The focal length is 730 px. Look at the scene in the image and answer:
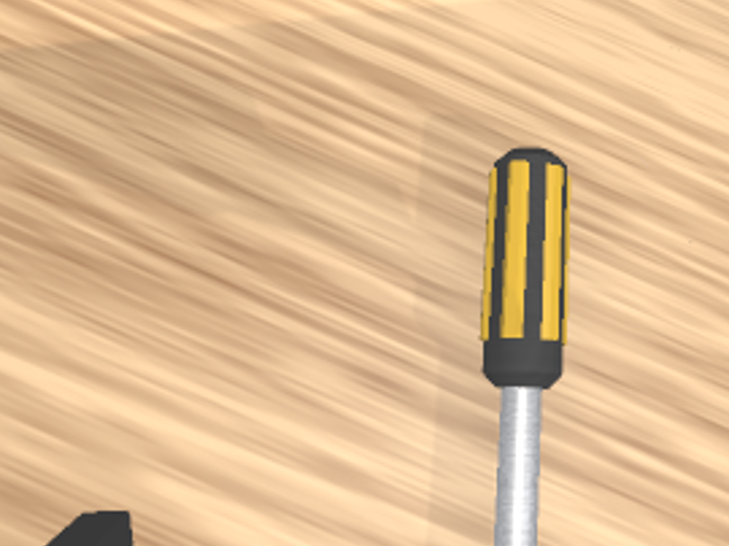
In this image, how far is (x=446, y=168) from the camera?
18.3cm

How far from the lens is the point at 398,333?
0.581 ft

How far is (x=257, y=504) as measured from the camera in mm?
174

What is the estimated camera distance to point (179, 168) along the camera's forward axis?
0.631 feet

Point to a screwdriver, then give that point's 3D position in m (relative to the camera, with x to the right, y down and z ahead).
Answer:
(522, 374), at (0.034, 0.021, 0.153)

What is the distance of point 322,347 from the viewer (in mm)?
179

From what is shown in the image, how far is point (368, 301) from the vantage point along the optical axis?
0.589ft

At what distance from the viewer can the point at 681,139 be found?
0.579 ft
